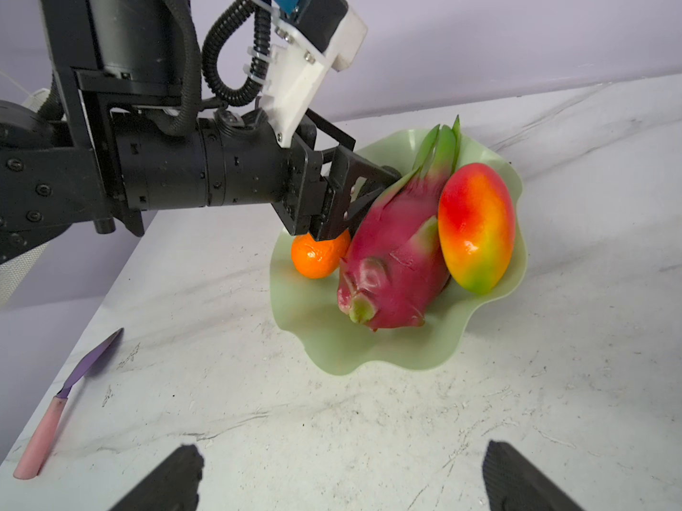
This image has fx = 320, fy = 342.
- the bowl seen at (x=381, y=352) along-axis distance ahead of gripper (millimeters): 129
- the bowl seen at (x=381, y=352) left-right relation to gripper: right
